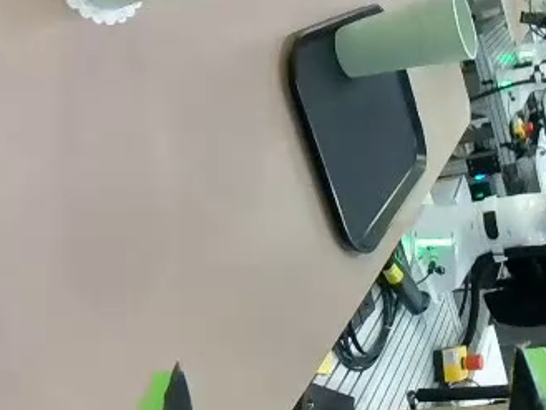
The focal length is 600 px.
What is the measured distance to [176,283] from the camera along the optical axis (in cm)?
44.1

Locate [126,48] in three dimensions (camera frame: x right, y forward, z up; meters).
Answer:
(-0.109, 0.423, 0.112)

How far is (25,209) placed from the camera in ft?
1.11

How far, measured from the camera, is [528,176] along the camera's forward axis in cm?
282.5

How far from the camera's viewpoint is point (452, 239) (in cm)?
116.8

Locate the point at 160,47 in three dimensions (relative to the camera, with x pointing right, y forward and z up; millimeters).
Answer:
(-90, 454, 121)

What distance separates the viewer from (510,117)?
261.1 centimetres

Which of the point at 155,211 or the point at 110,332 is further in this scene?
the point at 155,211

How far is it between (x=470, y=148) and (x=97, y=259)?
2647 mm

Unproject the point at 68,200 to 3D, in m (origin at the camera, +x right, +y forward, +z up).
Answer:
(-0.129, 0.367, 0.002)

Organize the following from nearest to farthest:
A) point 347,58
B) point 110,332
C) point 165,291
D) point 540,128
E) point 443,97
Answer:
point 110,332 < point 165,291 < point 347,58 < point 443,97 < point 540,128

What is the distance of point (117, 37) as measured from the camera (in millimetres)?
416

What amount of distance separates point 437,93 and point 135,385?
2.726 feet

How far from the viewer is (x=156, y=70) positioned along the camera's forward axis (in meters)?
0.45

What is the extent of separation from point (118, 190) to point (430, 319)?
101.4 centimetres

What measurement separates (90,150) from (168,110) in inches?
3.48

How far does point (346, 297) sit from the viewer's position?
654mm

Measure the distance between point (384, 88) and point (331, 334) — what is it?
37.0 cm

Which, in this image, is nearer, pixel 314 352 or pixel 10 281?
pixel 10 281

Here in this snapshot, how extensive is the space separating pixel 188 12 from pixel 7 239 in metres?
0.26

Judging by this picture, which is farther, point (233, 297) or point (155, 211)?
point (233, 297)

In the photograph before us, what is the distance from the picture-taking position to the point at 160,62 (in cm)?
45.1

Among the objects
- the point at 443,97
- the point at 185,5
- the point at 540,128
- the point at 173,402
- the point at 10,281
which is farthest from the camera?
the point at 540,128
